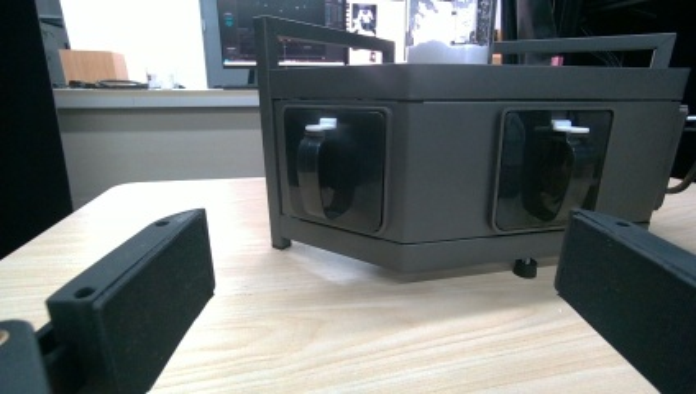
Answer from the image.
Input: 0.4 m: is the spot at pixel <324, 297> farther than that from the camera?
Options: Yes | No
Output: No
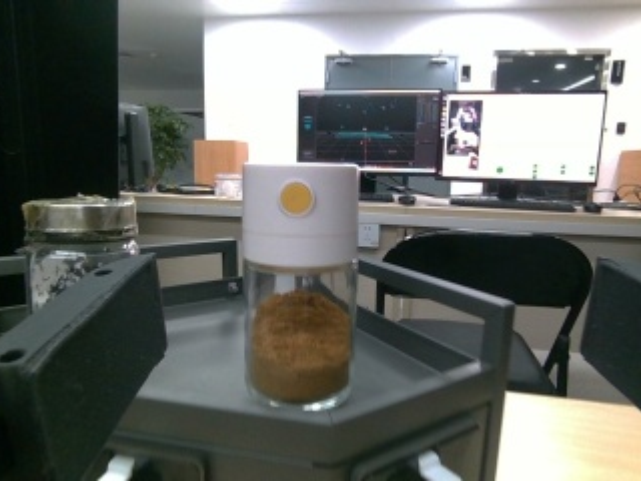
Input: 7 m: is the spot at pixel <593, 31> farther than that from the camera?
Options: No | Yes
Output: No
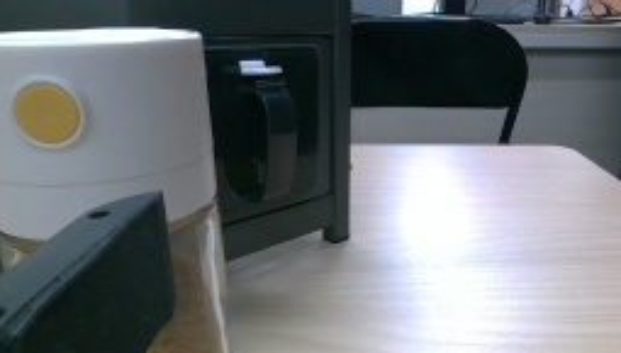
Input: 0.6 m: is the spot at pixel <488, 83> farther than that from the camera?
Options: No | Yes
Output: Yes
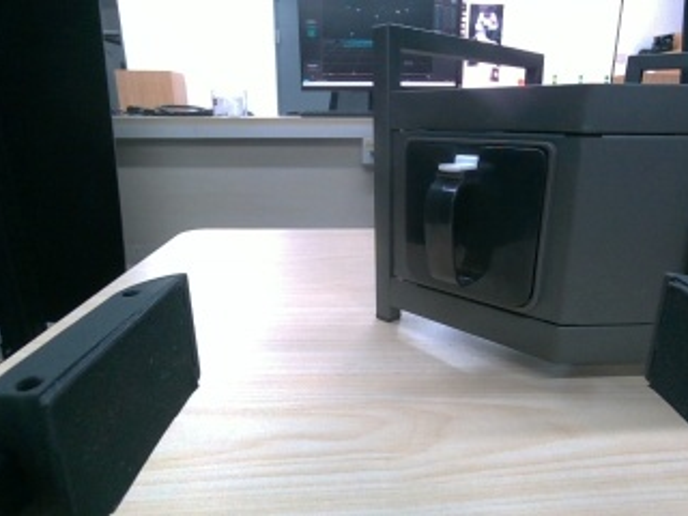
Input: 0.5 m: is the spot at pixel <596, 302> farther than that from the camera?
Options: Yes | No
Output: No
